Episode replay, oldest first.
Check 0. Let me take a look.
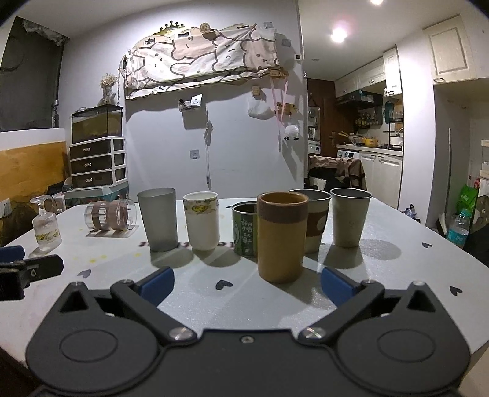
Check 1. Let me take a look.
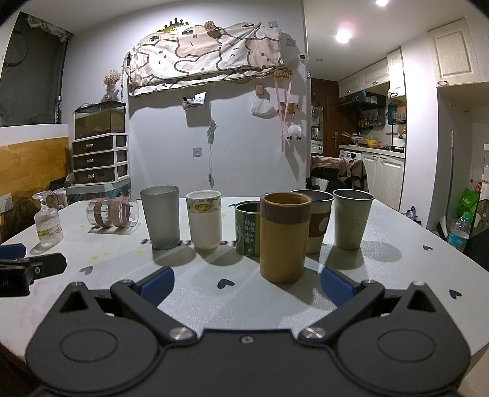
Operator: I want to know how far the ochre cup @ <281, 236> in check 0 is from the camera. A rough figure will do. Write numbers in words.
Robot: twenty-nine centimetres
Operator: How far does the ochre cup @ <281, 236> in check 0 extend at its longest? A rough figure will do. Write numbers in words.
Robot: thirteen centimetres
